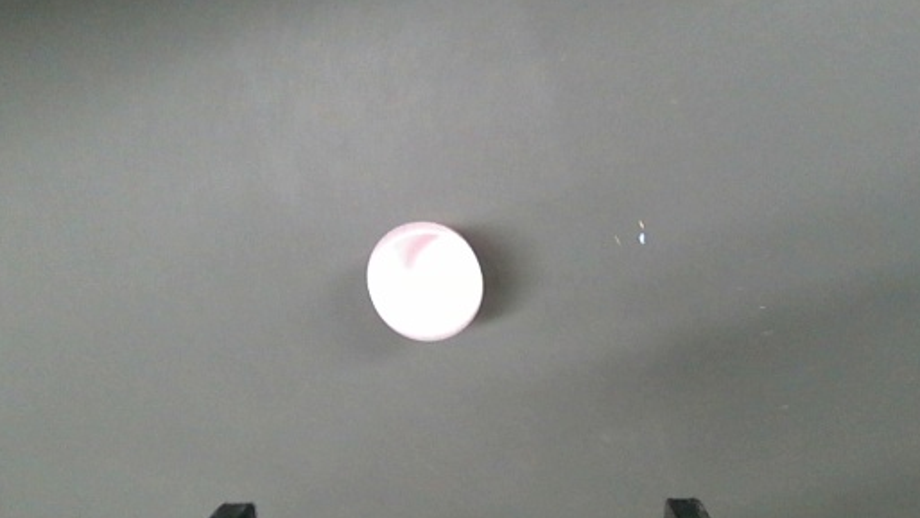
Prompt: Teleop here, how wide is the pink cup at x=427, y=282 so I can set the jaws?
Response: 8.1 cm.

